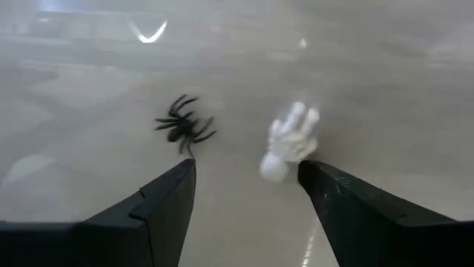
Figure out the distance from the fingertips to the spider at (183,132). Measure in centimetres. Just the number.
4.3
Operator question: how far should I jog the arm left/right and up/down to center on the white skeleton at (292,142)? Measure in centimetres. Just the number. Count left and down as positive.
(-1.2, -1.8)
